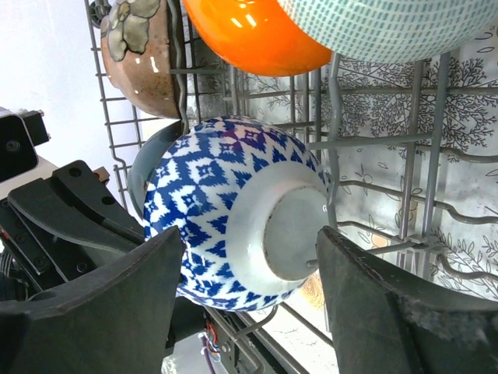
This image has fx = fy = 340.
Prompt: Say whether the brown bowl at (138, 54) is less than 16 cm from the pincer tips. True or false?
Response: false

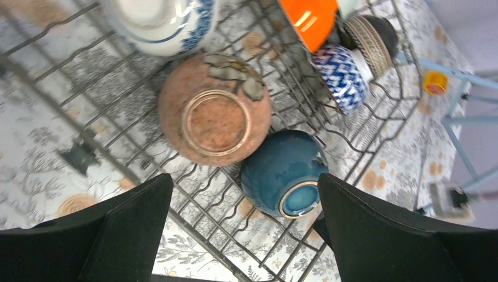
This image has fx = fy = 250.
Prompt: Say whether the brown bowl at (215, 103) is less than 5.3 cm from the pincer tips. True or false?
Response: false

